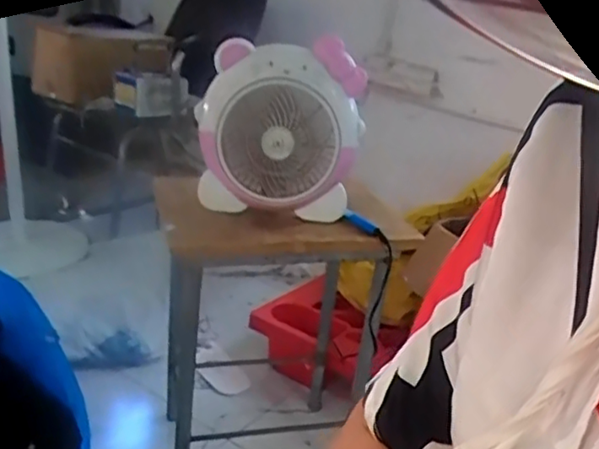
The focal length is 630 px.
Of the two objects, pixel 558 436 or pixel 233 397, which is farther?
pixel 233 397

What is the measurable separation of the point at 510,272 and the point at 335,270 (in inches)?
38.99

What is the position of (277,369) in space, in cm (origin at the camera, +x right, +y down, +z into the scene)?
(-5.2, 33.9, 148.3)

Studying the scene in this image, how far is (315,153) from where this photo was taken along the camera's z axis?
1.072 metres

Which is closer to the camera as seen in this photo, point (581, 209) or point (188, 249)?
point (581, 209)

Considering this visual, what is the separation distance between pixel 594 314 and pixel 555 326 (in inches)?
1.14

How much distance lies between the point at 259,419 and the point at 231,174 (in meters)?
0.584

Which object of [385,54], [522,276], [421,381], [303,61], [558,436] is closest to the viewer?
[558,436]

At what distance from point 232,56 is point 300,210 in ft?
0.913

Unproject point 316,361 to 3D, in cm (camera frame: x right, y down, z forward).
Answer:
(3.8, 30.0, 138.6)

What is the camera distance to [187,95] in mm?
2090

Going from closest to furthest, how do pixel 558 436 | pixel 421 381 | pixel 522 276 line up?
pixel 558 436 → pixel 522 276 → pixel 421 381

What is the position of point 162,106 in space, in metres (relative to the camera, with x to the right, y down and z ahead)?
(-0.455, -0.390, 2.102)

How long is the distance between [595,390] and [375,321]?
0.841m

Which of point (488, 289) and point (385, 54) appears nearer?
point (488, 289)

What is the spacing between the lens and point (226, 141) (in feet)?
3.367

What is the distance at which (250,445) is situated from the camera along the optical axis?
1250 mm

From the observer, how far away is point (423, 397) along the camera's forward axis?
0.353 meters

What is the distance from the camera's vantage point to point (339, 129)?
0.978 metres

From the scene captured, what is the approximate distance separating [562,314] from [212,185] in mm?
813

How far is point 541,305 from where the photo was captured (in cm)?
25.8

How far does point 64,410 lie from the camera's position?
0.979m

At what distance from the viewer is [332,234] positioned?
1.007 meters
